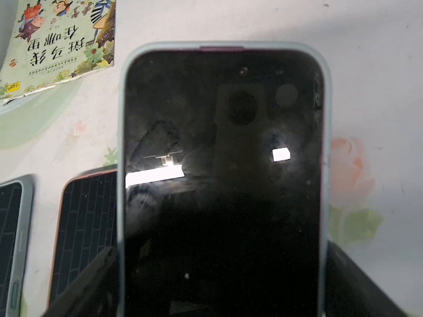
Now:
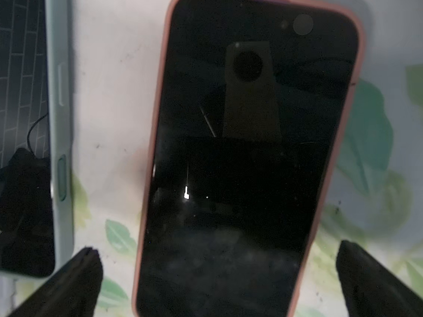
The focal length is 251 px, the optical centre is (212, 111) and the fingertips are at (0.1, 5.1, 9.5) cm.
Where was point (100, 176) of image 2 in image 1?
[35, 289]
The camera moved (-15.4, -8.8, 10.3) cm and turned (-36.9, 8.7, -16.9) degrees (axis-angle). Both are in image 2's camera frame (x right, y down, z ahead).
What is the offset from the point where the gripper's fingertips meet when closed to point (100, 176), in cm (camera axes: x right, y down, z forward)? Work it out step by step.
In image 1: (35, 289)
Lens distortion: small, but non-square pixels can throw off triangulation
Depth ≈ 12.2 cm
Right of the camera ≈ -5.4 cm
Down from the camera ≈ 2.9 cm
From the fingertips = (right, down, depth) - fingertips = (-5.4, 2.9, 12.2) - (0.1, 5.1, 9.5) = (-5.5, -2.2, 2.7) cm
Between the fingers? no
